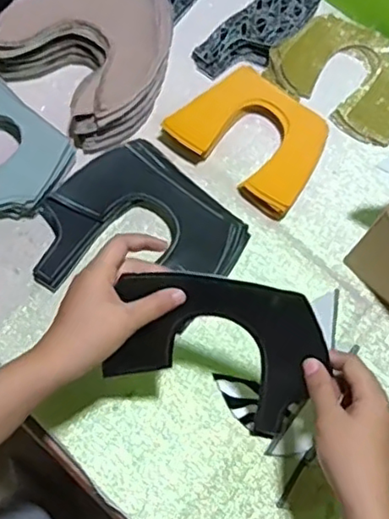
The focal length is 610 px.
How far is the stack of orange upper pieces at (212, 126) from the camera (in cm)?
67.1
